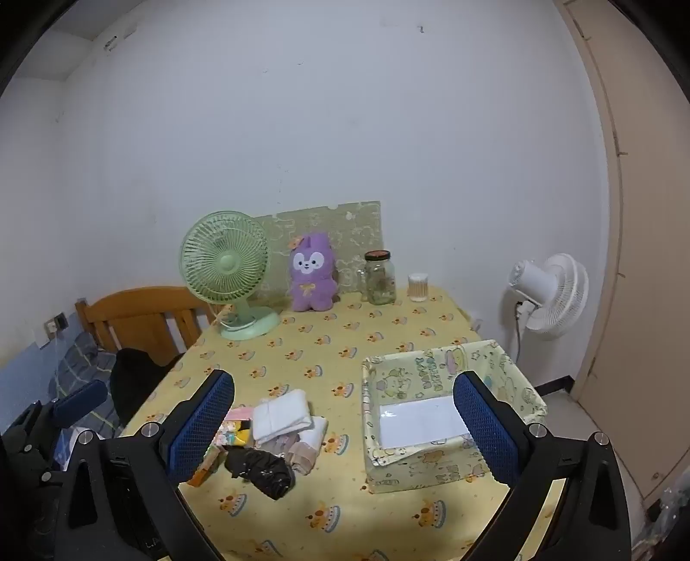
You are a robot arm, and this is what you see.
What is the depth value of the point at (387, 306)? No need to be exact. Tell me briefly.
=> Close to 73 cm.
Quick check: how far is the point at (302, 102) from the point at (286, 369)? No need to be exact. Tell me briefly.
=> About 74 cm.
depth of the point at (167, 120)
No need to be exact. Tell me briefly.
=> About 62 cm.
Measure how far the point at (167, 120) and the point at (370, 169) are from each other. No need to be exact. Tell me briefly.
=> roughly 74 cm
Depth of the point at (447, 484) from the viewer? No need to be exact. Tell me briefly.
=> Maybe 24 cm.
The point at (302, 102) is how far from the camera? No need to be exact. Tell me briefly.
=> 64 cm.
